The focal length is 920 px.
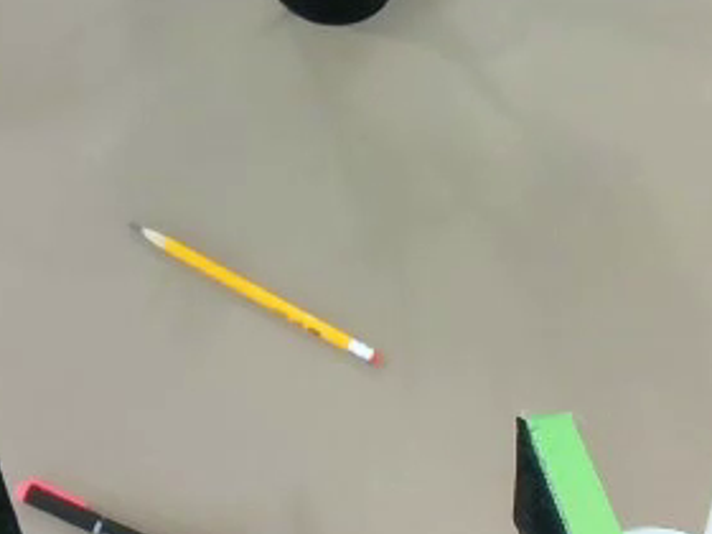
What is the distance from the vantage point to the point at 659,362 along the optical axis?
52.7 centimetres

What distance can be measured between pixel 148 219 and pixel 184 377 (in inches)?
3.71

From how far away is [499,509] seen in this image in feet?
1.617

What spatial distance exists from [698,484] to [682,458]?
0.018 m

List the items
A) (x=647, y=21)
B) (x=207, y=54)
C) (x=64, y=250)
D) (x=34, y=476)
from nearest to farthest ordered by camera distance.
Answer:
1. (x=34, y=476)
2. (x=64, y=250)
3. (x=207, y=54)
4. (x=647, y=21)

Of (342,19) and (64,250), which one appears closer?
(64,250)

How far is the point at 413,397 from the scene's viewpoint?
506 mm

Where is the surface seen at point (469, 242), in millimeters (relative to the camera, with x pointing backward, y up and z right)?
(-536, 14, 66)

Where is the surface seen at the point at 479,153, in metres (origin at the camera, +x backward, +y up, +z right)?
(-0.553, 0.068, 0.075)

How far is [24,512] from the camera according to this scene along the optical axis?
46.4 centimetres

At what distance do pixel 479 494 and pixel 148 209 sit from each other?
24.6cm

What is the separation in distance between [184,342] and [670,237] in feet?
0.980

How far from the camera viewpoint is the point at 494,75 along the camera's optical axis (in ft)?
1.871

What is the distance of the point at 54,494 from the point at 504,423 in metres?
0.247

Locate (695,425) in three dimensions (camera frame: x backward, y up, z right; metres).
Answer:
(-0.517, -0.095, 0.201)

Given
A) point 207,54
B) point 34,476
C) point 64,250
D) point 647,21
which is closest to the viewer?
point 34,476

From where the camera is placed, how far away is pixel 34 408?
481 millimetres

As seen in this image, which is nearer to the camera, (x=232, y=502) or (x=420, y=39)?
(x=232, y=502)

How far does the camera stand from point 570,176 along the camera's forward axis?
0.555m

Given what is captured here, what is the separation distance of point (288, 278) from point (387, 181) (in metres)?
0.083

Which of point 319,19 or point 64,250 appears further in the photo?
point 319,19

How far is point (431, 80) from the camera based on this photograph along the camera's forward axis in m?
0.564

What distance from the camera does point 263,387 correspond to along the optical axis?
49.9cm
